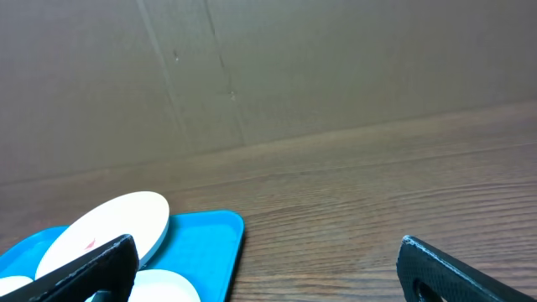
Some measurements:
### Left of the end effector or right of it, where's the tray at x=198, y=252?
left

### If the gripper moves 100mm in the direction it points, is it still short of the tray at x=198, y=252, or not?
yes

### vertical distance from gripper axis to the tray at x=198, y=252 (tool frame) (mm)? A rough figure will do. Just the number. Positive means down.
204

